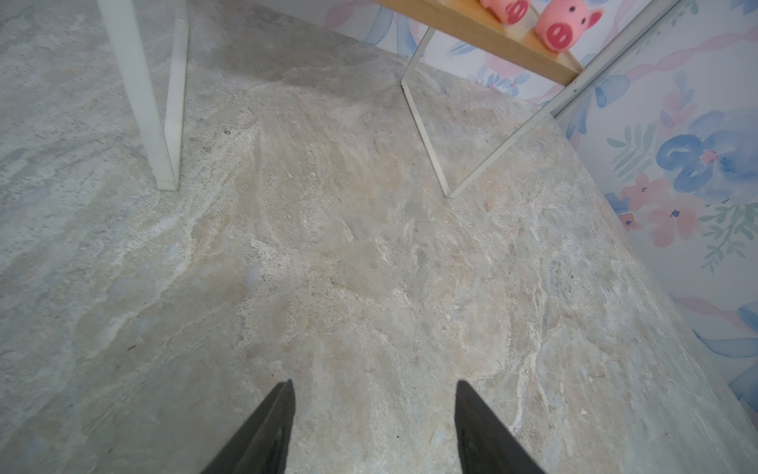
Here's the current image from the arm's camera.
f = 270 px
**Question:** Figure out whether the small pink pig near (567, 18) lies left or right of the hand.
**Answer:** The lateral correction needed for the small pink pig near (567, 18) is to the right.

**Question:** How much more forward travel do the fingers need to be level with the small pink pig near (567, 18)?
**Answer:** The forward distance from the fingertips along the gripper's pointing direction to the small pink pig near (567, 18) is 0.157m.

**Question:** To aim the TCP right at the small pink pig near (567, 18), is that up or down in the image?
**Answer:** In the gripper's camera frame, the direction toward the small pink pig near (567, 18) is up.

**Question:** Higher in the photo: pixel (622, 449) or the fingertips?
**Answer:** The fingertips are higher in the photo.

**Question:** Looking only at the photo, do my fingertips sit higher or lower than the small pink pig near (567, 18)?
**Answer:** The fingertips are lower in the photo.

